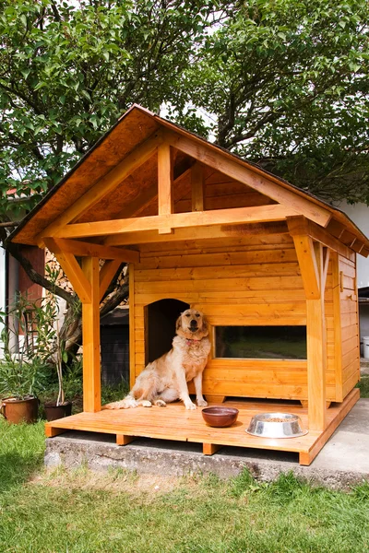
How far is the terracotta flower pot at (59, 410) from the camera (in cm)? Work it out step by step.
Edge pixels: (44, 411), (71, 411)
Real span ≈ 37.7 cm
Span in the image = 71 − 44 = 27 px
Focal length ≈ 500 px
Depth = focal length × real span / span in the image = 500 × 37.7 / 27 = 698.1 cm
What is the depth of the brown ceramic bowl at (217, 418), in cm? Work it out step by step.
Edge pixels: (202, 415), (238, 415)
Real span ≈ 38.1 cm
Span in the image = 238 − 202 = 36 px
Depth = focal length × real span / span in the image = 500 × 38.1 / 36 = 529.2 cm
